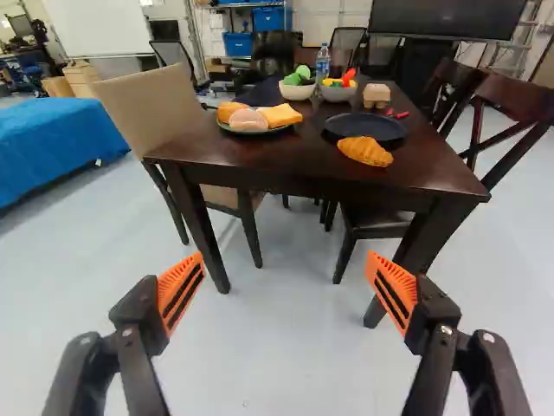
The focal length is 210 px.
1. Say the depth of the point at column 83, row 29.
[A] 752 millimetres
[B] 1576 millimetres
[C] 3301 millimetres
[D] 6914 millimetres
[C]
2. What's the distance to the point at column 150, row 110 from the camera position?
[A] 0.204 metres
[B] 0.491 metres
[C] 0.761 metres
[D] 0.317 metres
[C]
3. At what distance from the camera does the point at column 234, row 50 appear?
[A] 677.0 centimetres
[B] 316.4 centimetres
[B]
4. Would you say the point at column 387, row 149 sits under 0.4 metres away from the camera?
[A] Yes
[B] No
[B]
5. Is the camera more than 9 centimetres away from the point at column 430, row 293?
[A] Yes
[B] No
[A]
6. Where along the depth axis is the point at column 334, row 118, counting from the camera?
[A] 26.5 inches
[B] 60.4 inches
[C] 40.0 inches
[A]
